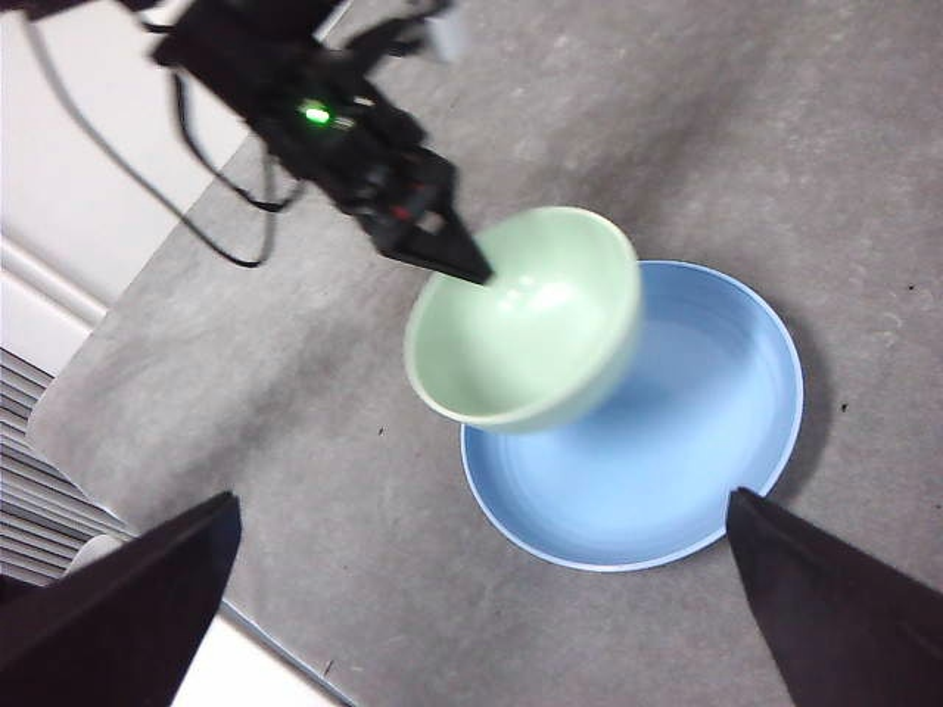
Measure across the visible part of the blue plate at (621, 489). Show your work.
Actual span: about 18.7 cm
Edge pixels: (522, 545), (775, 313)
Span in the image = sqrt((775 - 522)^2 + (545 - 313)^2) = 343 px
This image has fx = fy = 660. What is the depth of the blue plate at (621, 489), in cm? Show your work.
Distance = focal length * actual span / span in the image = 660 * 18.7 / 343 = 36.0 cm
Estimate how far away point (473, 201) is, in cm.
57.7
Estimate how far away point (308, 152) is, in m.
0.34
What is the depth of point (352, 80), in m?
0.34
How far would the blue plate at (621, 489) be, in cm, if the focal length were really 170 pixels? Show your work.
Distance = focal length * actual span / span in the image = 170 * 18.7 / 343 = 9.3 cm
